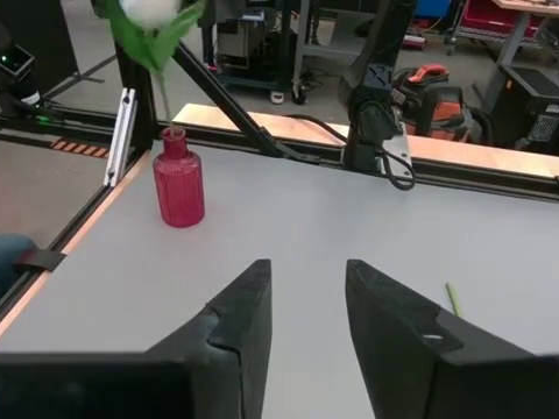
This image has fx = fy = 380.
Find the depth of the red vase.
17.8 inches

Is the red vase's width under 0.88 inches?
no

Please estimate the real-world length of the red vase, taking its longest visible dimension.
5.0 inches

